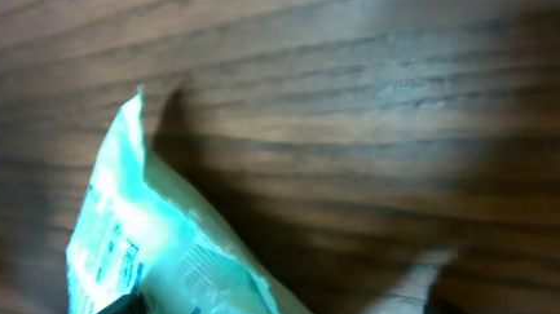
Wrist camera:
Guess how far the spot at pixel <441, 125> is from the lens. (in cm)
From where the picture was taken, the spot at pixel <441, 125> is about 8.2 cm away.
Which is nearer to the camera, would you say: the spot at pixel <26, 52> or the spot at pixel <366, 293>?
Of the two, the spot at pixel <26, 52> and the spot at pixel <366, 293>, the one nearest the camera is the spot at pixel <366, 293>.
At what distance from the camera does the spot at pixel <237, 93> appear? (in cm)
Seen from the camera, the spot at pixel <237, 93> lies at a depth of 9.9 cm.
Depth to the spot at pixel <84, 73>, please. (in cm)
The camera is separated from the spot at pixel <84, 73> by 11.6 cm.
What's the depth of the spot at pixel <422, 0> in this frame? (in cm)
The distance from the camera to the spot at pixel <422, 0> comes out to 7.8 cm.
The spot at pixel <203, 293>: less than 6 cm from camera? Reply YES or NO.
NO.
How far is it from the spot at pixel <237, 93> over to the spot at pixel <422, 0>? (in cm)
Measured point to point, the spot at pixel <237, 93> and the spot at pixel <422, 0> are 4.4 cm apart.
